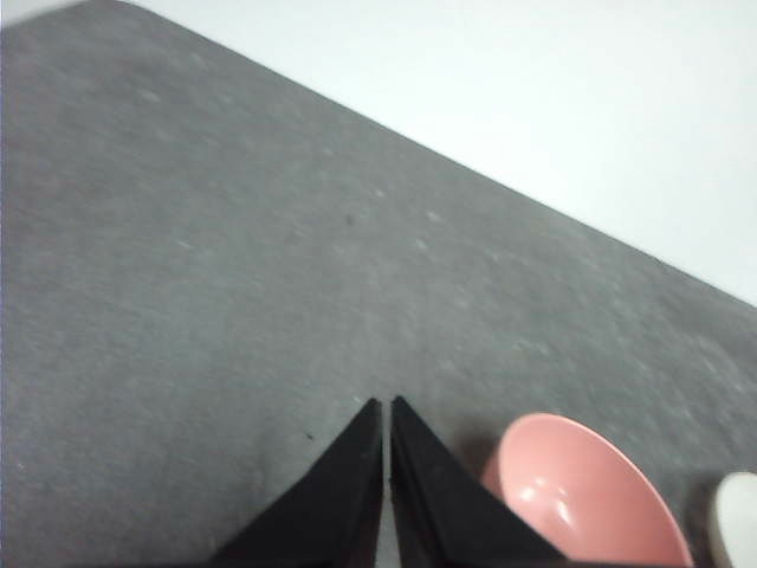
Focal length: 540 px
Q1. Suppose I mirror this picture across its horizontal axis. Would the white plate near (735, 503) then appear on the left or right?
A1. Right

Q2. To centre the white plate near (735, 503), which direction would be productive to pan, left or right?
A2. Right

